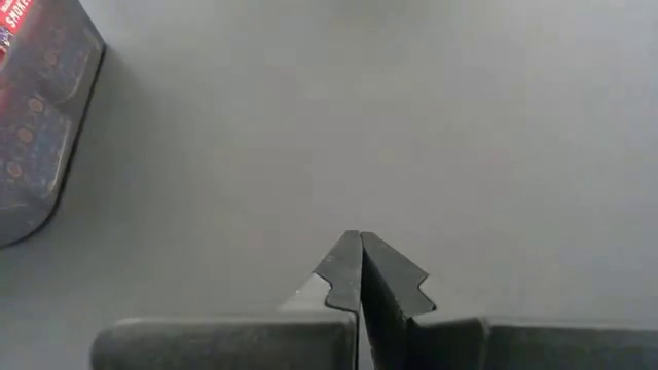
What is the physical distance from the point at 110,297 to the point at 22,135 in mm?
100

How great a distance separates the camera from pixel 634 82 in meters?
0.202

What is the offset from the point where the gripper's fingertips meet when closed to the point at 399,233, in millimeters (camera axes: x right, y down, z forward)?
(24, 5, 60)

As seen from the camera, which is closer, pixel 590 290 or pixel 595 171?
pixel 590 290

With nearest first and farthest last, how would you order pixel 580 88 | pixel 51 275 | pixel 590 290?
pixel 590 290, pixel 51 275, pixel 580 88

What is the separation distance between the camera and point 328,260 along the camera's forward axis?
0.082 m

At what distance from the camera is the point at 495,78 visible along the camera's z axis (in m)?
0.214

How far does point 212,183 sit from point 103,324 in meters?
0.087

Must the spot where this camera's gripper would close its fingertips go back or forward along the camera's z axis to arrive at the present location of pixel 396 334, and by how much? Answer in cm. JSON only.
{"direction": "back", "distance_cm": 4.5}

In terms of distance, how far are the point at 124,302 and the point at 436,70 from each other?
22.5cm

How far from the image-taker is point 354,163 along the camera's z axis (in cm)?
19.1

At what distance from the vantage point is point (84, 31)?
0.784 ft

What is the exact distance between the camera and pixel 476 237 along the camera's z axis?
164 millimetres

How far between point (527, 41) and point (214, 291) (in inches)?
9.90

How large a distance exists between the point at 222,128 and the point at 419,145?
0.123 m

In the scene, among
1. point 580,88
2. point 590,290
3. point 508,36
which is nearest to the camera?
point 590,290

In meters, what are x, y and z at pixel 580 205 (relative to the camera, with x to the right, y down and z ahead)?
(0.126, 0.009, 0.168)

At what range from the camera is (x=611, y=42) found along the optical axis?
0.720 feet

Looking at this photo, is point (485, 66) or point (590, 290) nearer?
point (590, 290)

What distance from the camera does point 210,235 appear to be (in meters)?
0.178

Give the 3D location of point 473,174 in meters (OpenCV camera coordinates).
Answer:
(0.078, -0.007, 0.182)

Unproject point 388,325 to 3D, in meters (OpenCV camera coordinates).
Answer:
(0.012, 0.029, 0.070)

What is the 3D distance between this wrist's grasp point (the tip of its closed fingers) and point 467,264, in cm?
7.6

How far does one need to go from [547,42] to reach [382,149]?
0.466 feet

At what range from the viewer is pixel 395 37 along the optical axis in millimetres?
240

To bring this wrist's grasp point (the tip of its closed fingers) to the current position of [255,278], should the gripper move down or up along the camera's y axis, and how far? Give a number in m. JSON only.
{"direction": "down", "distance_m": 0.026}

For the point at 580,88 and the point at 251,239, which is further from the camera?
the point at 580,88
